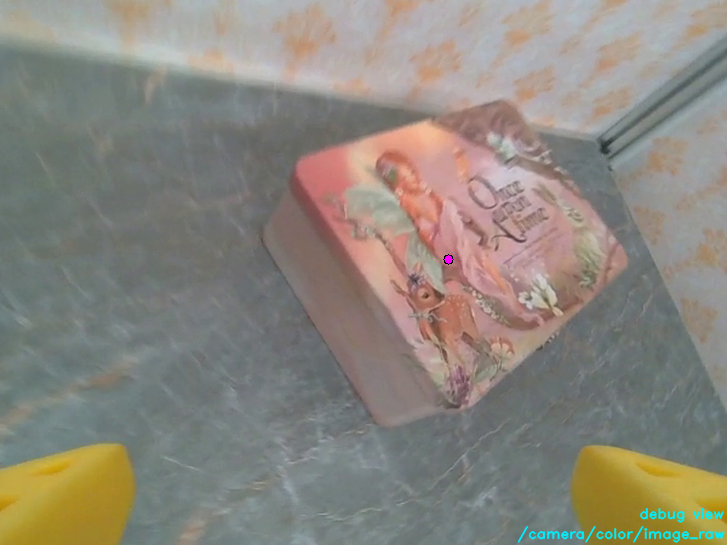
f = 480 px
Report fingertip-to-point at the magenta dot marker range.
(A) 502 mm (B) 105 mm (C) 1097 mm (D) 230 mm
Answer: (D)
